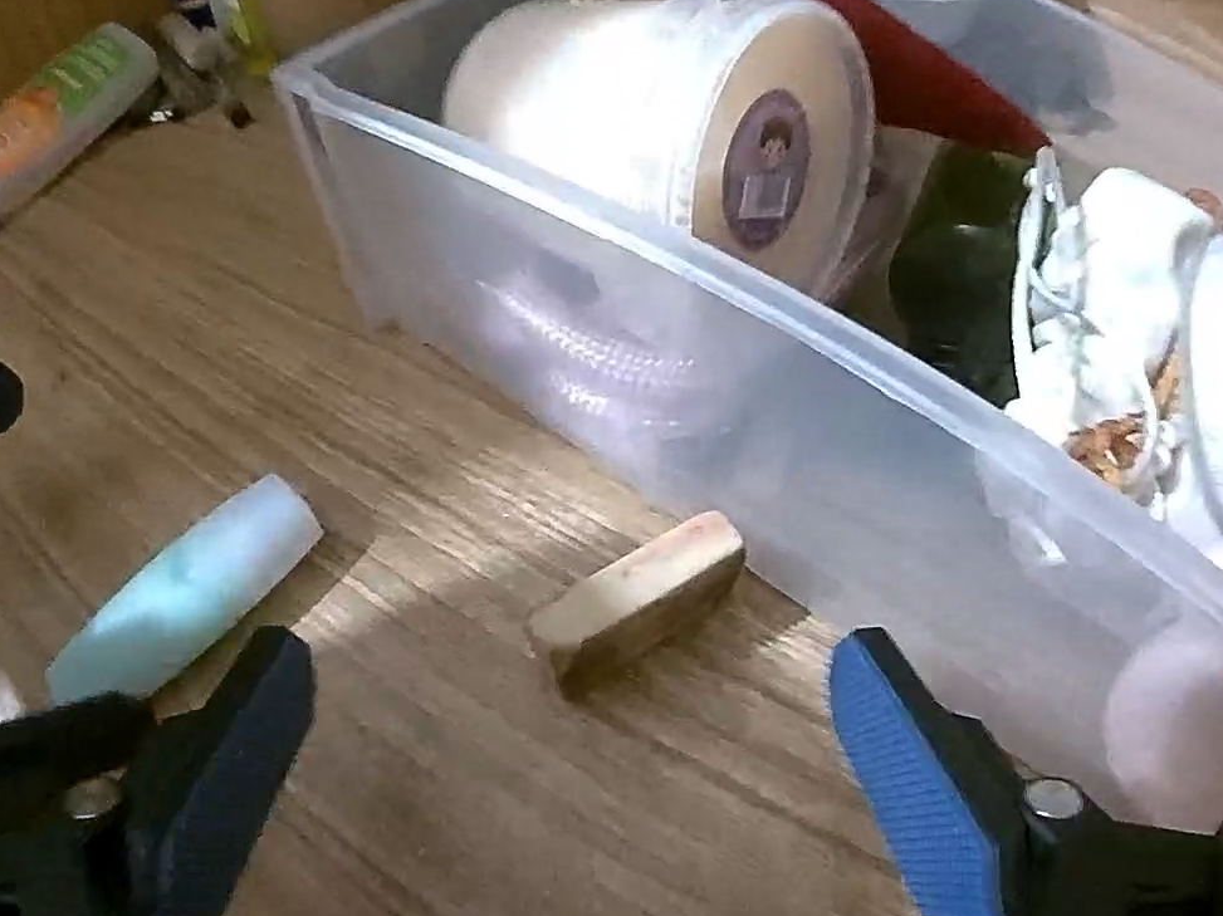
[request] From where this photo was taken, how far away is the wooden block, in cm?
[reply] 12.7
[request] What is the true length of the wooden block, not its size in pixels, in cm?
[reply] 3.9
